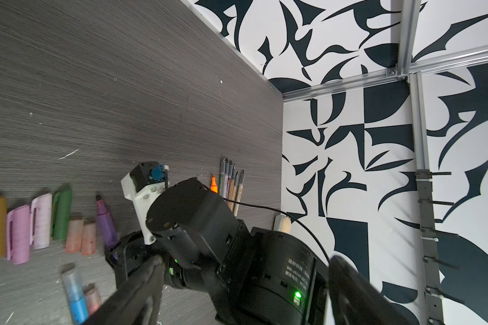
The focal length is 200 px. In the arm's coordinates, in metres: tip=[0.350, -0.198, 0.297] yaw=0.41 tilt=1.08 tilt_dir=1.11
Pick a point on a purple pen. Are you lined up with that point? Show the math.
Purple pen: at (104, 216)
Spot straight below the gripper: (58, 217)
Gap right in the picture ≈ 0.051 m
Gap up in the picture ≈ -0.005 m
Picture right, in the arm's axes = (cos(yaw), sin(yaw)) = (cos(0.41), sin(0.41)) = (0.917, 0.399)
Picture up, in the arm's axes = (-sin(yaw), cos(yaw)) = (-0.399, 0.917)
Move = gap right · picture right + gap up · picture up = 0.051 · (0.917, 0.399) + (-0.005) · (-0.399, 0.917) = (0.049, 0.016) m
Target = tip + move = (0.350, -0.198) + (0.049, 0.016) = (0.399, -0.182) m
Distance to move = √(0.049² + 0.016²) = 0.052 m
Lined up (within 0.02 m)? 0.052 ≥ 0.02, so no
